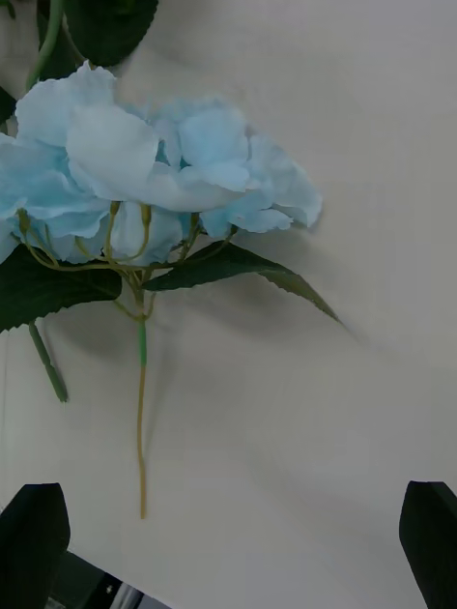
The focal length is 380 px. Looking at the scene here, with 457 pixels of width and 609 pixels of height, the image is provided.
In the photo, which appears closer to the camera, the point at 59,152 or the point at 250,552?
the point at 59,152

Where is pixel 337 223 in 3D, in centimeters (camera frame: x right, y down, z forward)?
(5.4, -4.0, 19.0)

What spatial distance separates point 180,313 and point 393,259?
12.2 cm

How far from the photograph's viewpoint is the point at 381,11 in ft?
0.530

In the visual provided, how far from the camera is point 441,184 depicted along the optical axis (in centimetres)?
17.2

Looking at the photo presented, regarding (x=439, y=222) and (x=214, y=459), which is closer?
(x=439, y=222)

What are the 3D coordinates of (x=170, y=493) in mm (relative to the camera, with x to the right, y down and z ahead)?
(-42, 137, 274)

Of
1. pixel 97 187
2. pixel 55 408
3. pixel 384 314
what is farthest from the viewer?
pixel 55 408

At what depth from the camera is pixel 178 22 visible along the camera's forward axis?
187 millimetres

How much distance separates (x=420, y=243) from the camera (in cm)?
18.1

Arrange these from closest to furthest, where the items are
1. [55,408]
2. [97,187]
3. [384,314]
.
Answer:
[97,187], [384,314], [55,408]

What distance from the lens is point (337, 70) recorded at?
6.77 inches

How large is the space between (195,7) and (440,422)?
0.244 metres

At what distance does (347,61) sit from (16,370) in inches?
11.56

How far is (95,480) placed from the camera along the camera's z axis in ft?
0.967

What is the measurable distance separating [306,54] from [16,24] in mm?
166

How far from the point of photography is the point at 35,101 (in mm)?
143

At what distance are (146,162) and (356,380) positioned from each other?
0.512 feet

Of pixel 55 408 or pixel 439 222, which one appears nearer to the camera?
pixel 439 222

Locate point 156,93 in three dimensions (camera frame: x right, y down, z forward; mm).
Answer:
(-38, -112, 200)

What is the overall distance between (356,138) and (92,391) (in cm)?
23.0

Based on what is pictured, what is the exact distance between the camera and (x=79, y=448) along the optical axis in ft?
0.951

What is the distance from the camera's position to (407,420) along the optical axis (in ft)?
0.676
